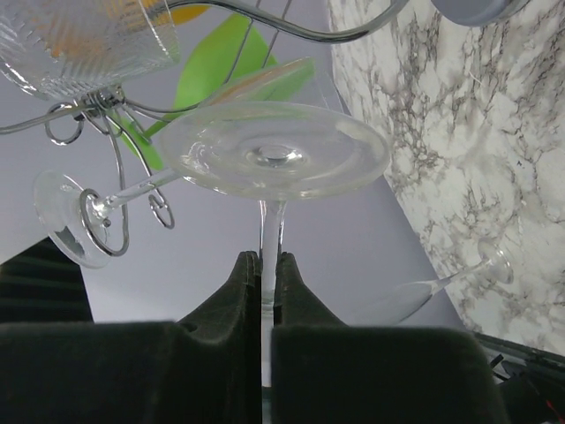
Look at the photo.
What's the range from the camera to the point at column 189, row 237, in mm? Estimated at 1001 millimeters.
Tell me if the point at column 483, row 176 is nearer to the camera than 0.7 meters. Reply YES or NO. YES
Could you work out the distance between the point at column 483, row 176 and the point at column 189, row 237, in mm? approx 793 millimeters
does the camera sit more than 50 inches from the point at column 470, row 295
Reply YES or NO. NO
